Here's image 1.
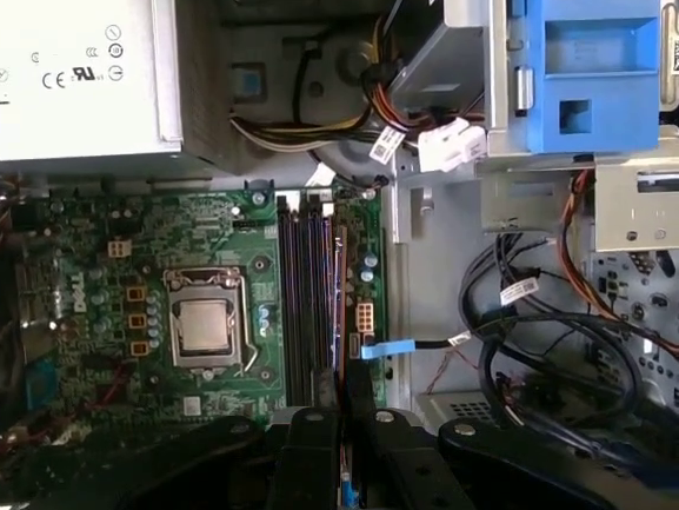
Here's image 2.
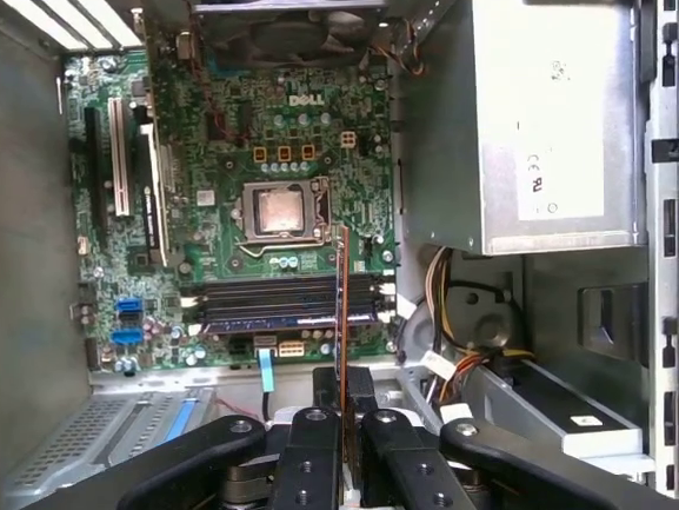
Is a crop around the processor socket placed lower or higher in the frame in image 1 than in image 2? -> Lower
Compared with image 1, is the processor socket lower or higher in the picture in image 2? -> Higher
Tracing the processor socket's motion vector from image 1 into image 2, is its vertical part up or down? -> Up
